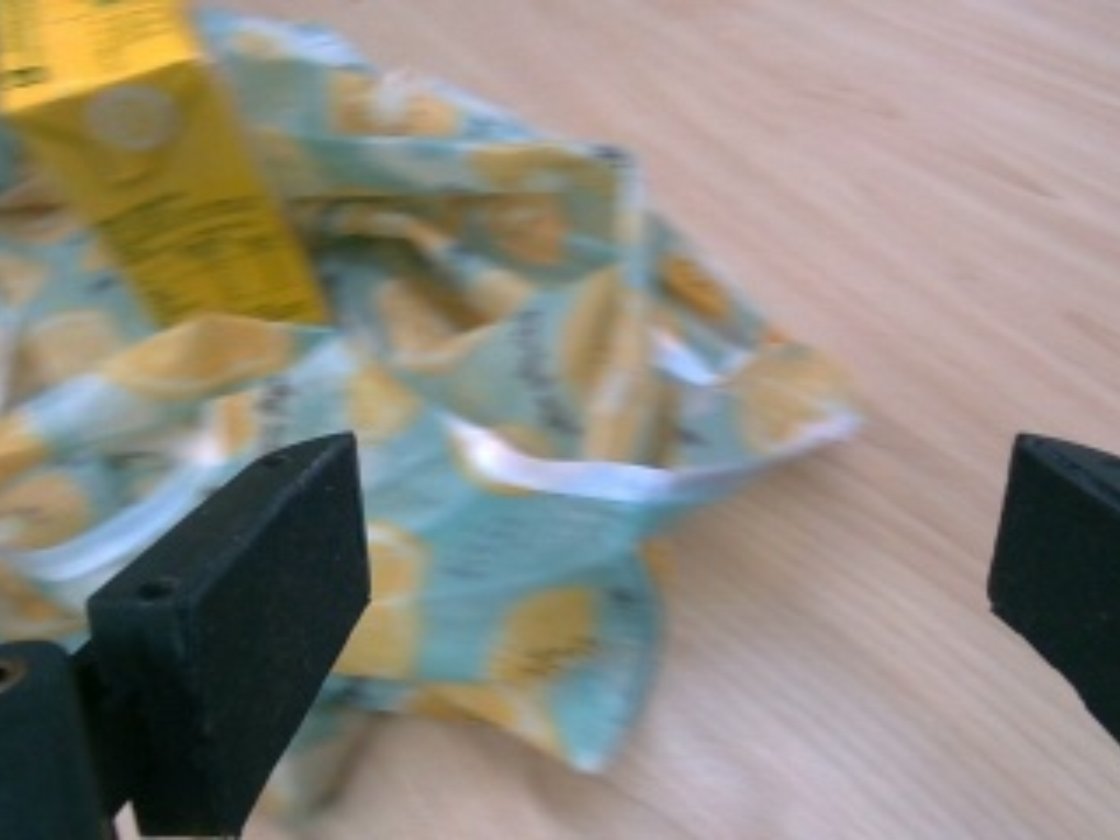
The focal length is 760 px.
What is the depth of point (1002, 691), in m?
0.187
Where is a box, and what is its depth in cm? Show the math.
Position in the image: (152, 159)
Edges: (72, 203), (236, 124)
Size in the image = sqrt((236 - 72)**2 + (203 - 124)**2) = 182 px
Physical size ~ 4.0 cm
Depth = focal length * physical size / size in the image = 760 * 4.0 / 182 = 16.7 cm
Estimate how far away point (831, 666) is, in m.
0.191
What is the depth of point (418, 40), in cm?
35.9
